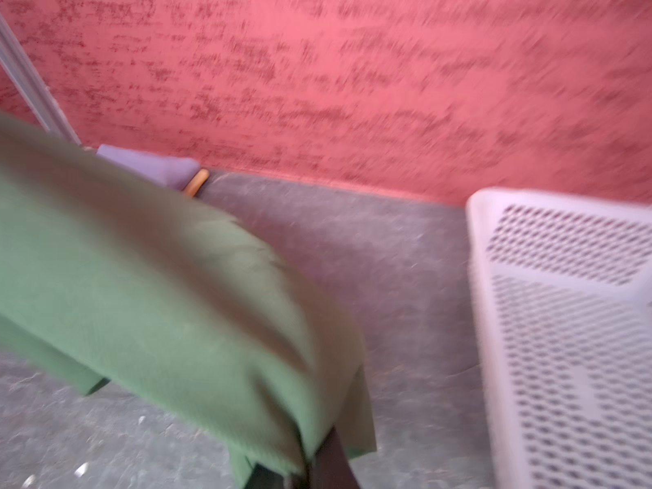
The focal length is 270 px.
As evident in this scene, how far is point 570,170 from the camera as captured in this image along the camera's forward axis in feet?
1.52

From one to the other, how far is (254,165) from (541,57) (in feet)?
1.56

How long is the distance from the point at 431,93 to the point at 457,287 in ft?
0.87

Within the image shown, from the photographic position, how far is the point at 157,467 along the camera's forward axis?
256 millimetres

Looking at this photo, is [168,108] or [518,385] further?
[168,108]

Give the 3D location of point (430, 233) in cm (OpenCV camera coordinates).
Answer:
(16.7, -1.7, 47.3)

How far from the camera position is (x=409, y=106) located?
437mm

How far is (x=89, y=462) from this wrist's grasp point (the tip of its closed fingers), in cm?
31.5

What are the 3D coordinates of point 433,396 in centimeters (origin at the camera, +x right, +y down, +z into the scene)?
(11.3, 15.3, 31.8)

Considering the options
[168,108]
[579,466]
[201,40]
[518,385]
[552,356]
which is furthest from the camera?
[168,108]

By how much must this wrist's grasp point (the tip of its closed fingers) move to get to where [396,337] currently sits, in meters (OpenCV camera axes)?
(0.096, 0.060, 0.263)

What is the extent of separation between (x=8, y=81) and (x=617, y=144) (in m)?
1.10

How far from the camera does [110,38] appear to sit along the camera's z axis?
0.45 meters

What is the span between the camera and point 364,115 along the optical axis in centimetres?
46.0

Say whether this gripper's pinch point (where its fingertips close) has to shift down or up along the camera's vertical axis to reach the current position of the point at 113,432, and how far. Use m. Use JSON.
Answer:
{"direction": "down", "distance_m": 0.137}

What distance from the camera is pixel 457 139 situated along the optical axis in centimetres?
46.0

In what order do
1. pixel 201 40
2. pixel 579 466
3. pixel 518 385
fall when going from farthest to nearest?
1. pixel 201 40
2. pixel 518 385
3. pixel 579 466

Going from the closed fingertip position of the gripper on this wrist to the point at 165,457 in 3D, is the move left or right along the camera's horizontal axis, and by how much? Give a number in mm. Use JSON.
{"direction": "left", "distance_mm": 149}

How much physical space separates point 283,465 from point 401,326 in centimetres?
32.7

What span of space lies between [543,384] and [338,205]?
1.141ft

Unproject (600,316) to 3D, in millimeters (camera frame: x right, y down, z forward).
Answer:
(335, 83, 384)

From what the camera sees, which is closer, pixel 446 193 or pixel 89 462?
pixel 89 462

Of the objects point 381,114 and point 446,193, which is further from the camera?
point 446,193

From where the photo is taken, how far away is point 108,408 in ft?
0.93

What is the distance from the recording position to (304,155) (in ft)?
1.77

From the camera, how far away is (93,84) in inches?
20.49

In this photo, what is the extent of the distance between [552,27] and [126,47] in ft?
2.11
